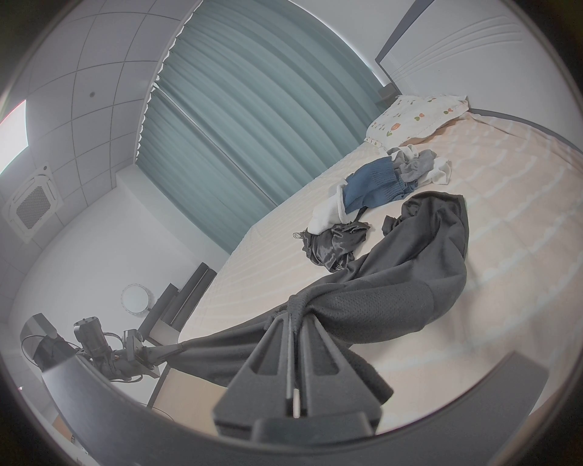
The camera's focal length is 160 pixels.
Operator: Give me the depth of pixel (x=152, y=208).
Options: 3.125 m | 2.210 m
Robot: 2.210 m
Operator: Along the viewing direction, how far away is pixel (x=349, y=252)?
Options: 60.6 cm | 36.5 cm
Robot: 36.5 cm
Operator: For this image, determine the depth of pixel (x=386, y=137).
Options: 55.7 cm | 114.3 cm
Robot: 55.7 cm
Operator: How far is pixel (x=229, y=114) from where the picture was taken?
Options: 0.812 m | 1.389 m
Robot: 1.389 m
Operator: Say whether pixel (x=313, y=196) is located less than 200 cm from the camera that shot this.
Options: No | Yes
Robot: Yes
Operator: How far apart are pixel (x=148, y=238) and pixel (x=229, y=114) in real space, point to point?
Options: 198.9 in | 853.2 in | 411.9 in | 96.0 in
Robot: 96.0 in
